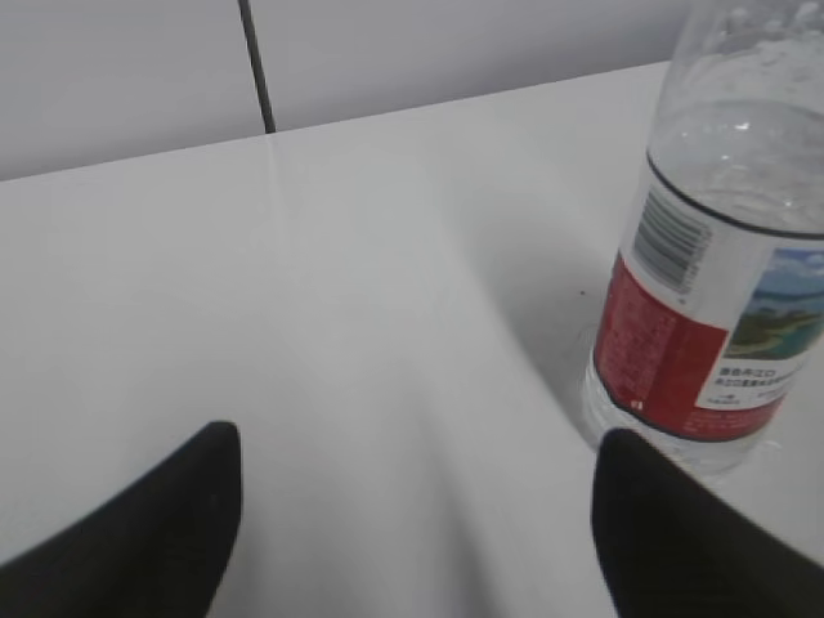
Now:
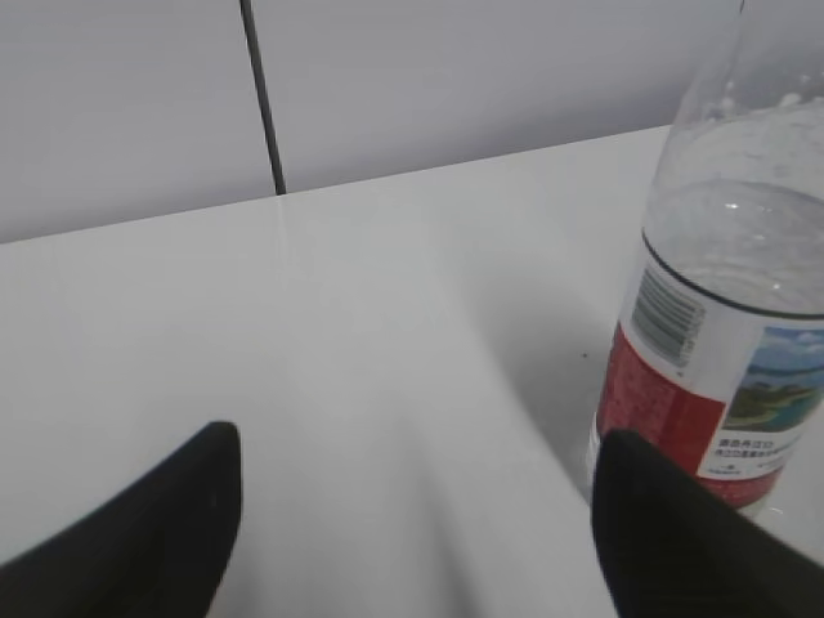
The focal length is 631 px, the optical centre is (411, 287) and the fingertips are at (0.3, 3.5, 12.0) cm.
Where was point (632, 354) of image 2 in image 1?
[633, 283]
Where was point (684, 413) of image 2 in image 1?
[684, 342]
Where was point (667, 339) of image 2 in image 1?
[670, 265]
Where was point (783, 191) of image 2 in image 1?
[796, 109]
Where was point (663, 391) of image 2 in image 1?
[663, 319]
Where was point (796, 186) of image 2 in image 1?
[810, 102]
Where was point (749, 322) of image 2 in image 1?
[758, 244]
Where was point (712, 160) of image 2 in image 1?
[722, 77]
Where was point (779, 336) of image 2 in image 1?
[788, 258]
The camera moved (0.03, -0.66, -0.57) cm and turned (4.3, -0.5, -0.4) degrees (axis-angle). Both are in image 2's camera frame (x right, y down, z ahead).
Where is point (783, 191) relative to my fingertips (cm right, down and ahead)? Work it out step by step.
In image 1: (796, 109)
Lens distortion: small
Without the rotation = (796, 109) rotated by (-4.3, 0.5, 0.4) degrees = (798, 161)
Disparity in y = 161 - 191 = -30 px
Pixels from centre = 161 - 287 = -126 px
Depth = (focal length · move down - pixels from centre · move ahead) / disparity = (631 · (-0.66) - (-126) · (-0.57)) / (-30) = (-416.46 - 71.82) / (-30) = -488.28 / (-30) = 16.3 cm
Right of the camera = (x - centre x) · depth / focal length = (783 - 411) · 16.3 / 631 = 9.6 cm
Down from the camera = (y - centre y) · depth / focal length = (191 - 287) · 16.3 / 631 = -2.5 cm
Offset = (right, down, depth) - fingertips = (9.6, -2.5, 16.3) - (0.3, 3.5, 12.0) = (9.3, -6.0, 4.3) cm
If I closed now, would that point be between the fingertips? no
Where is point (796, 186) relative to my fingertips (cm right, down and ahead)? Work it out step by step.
In image 1: (810, 102)
Lens distortion: small
Without the rotation = (810, 102) rotated by (-4.3, 0.5, 0.4) degrees = (811, 154)
Disparity in y = 154 - 186 = -32 px
Pixels from centre = 154 - 287 = -133 px
Depth = (focal length · move down - pixels from centre · move ahead) / disparity = (631 · (-0.66) - (-133) · (-0.57)) / (-32) = (-416.46 - 75.81) / (-32) = -492.27 / (-32) = 15.4 cm
Right of the camera = (x - centre x) · depth / focal length = (796 - 411) · 15.4 / 631 = 9.4 cm
Down from the camera = (y - centre y) · depth / focal length = (186 - 287) · 15.4 / 631 = -2.5 cm
Offset = (right, down, depth) - fingertips = (9.4, -2.5, 15.4) - (0.3, 3.5, 12.0) = (9.1, -6.0, 3.4) cm
If I closed now, would that point be between the fingertips? no
